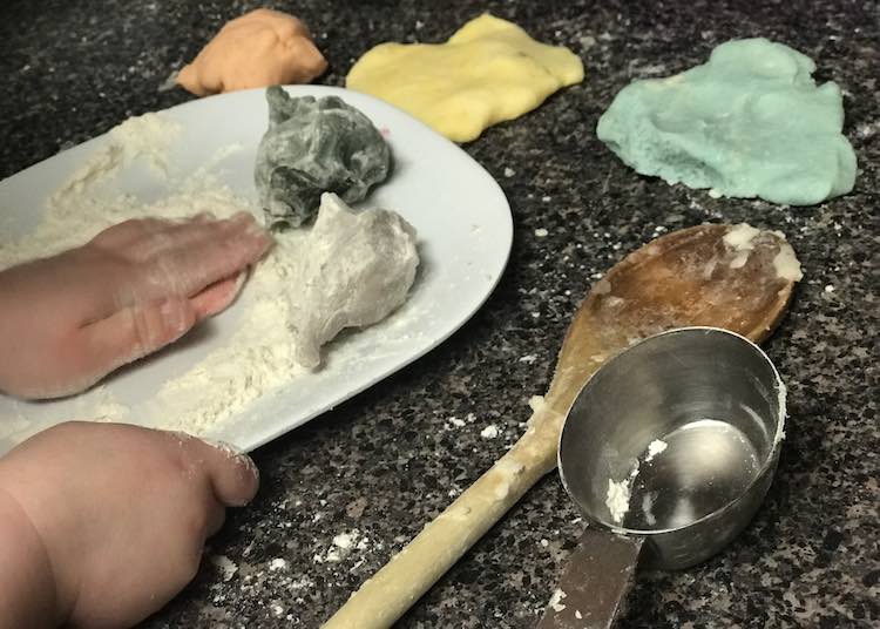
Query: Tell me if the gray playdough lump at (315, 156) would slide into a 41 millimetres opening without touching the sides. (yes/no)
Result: no
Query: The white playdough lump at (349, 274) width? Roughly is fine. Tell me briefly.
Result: Around 43 millimetres across.
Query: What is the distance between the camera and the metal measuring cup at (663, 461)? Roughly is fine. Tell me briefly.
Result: Approximately 565 millimetres.
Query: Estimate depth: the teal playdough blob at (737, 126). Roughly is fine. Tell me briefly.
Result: Around 673 millimetres.
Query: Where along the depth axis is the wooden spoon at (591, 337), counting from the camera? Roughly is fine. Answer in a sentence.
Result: The depth is 599 millimetres.
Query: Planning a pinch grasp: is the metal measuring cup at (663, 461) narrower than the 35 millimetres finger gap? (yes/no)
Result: no
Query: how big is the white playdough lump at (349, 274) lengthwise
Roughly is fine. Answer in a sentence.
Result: It comes to about 65 millimetres.
